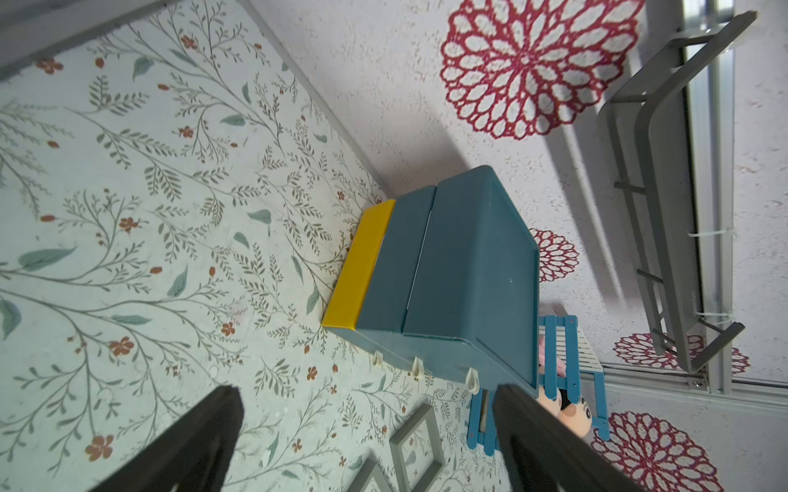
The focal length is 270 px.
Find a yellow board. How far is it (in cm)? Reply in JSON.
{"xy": [343, 311], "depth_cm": 36.8}
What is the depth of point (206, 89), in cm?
32.8
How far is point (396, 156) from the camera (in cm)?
51.5
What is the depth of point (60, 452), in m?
0.215
